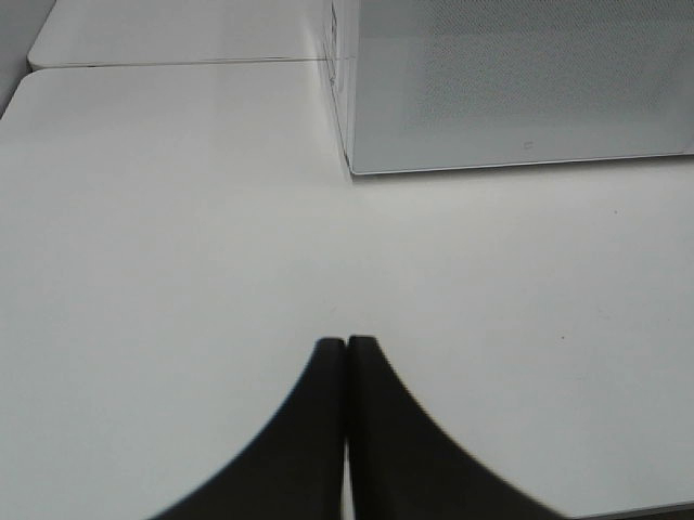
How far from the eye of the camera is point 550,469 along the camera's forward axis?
1.138 ft

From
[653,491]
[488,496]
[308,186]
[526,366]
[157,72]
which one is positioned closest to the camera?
[488,496]

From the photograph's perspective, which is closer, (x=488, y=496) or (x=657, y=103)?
(x=488, y=496)

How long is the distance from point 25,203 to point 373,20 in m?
0.36

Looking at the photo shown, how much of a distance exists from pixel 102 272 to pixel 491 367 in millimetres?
323

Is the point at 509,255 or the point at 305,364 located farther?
the point at 509,255

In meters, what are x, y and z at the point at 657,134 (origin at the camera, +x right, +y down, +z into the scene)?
(0.301, -0.098, 0.521)

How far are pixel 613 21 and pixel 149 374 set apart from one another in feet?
1.46

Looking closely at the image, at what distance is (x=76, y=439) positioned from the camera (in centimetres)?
35.5

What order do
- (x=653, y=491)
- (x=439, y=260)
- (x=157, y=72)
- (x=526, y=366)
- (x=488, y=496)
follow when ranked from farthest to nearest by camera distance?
(x=157, y=72)
(x=439, y=260)
(x=526, y=366)
(x=653, y=491)
(x=488, y=496)

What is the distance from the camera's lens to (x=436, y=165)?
51.8 cm

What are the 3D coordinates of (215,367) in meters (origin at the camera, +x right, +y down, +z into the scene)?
(-0.095, 0.096, 0.392)

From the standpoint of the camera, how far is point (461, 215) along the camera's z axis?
50.2 cm

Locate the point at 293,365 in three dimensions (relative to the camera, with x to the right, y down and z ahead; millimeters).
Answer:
(-38, 95, 394)

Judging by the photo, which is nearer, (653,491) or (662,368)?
(653,491)

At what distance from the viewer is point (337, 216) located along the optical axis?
0.50 m

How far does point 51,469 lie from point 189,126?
0.37 m

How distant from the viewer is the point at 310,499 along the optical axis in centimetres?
6.1

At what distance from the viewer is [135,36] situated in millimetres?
727

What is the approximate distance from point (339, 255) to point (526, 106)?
0.21 m

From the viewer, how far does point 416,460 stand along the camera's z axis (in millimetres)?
71

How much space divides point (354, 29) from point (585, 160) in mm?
271

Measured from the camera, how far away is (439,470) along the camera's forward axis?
2.72 inches
